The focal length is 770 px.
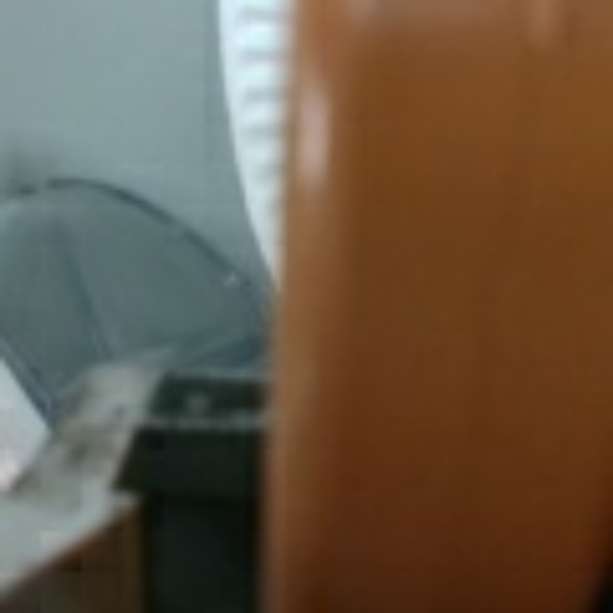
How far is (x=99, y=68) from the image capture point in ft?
0.823

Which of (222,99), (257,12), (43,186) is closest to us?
(257,12)

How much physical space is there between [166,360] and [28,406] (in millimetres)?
53

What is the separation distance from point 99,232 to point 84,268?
0.014 meters

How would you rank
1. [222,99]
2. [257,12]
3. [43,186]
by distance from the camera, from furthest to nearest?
[43,186] > [222,99] > [257,12]

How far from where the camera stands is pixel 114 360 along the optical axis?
9.71 inches

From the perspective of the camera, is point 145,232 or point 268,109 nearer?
point 268,109

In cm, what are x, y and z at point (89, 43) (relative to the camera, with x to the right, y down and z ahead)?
(-7.7, -9.2, 25.0)

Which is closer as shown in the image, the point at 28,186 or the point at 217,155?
the point at 217,155

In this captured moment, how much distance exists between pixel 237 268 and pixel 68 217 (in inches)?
2.82

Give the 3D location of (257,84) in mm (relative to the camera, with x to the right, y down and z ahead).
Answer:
(-18, -59, 187)

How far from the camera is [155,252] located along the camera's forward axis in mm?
254

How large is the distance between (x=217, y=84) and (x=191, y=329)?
2.81 inches

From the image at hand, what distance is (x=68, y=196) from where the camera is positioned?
10.79 inches

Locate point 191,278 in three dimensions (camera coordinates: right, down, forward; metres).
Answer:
(-0.044, -0.017, 0.242)

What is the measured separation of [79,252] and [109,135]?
41 millimetres

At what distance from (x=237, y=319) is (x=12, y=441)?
0.076 meters

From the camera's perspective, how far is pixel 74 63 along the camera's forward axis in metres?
0.258

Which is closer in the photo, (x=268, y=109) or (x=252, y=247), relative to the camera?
(x=268, y=109)

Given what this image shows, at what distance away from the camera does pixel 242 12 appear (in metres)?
0.182

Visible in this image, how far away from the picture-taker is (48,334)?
253 mm

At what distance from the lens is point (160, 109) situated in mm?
239

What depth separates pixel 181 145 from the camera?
0.239 metres
